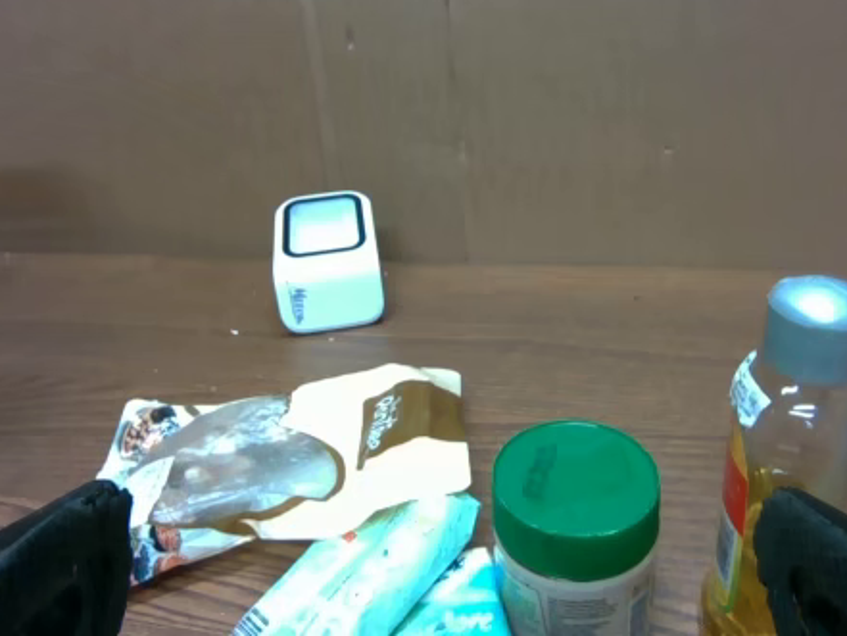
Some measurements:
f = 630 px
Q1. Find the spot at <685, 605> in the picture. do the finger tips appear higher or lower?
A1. higher

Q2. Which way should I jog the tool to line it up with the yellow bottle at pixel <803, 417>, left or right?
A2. right

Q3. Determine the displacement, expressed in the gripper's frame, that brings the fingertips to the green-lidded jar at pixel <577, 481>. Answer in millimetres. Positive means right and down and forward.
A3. (45, 98, 118)

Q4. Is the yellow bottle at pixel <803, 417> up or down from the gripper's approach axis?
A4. down

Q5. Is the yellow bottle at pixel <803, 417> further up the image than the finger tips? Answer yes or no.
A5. yes

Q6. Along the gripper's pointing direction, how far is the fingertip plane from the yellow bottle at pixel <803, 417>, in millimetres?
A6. 93

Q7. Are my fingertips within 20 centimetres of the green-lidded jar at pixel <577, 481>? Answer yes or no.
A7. yes

